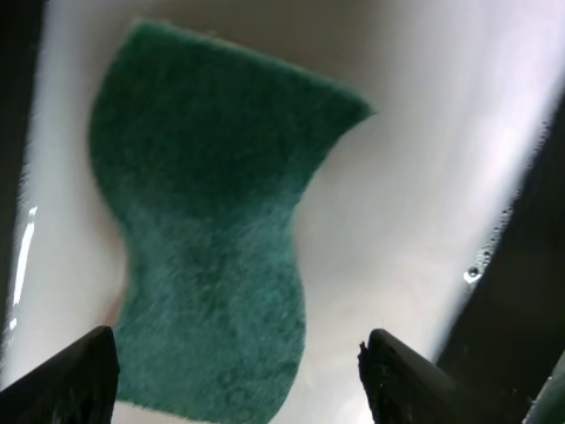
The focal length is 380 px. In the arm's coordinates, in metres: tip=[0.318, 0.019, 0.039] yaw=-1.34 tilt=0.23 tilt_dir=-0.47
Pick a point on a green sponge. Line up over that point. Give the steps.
Green sponge: at (218, 124)
Where the gripper would land: (227, 308)
Gap right in the image ≈ -0.003 m
Gap up in the image ≈ 0.053 m
Image right, in the arm's axes = (cos(yaw), sin(yaw)) = (cos(-1.34), sin(-1.34)) = (0.229, -0.973)
Image up, in the arm's axes = (-sin(yaw), cos(yaw)) = (0.973, 0.229)
Move = gap right · image right + gap up · image up = -0.003 · (0.229, -0.973) + 0.053 · (0.973, 0.229) = (0.051, 0.015) m
Target = tip + move = (0.318, 0.019) + (0.051, 0.015) = (0.369, 0.034) m
Distance to move = √(0.051² + 0.015²) = 0.053 m
Lined up to begin with (within 0.02 m)? 0.053 ≥ 0.02, so no
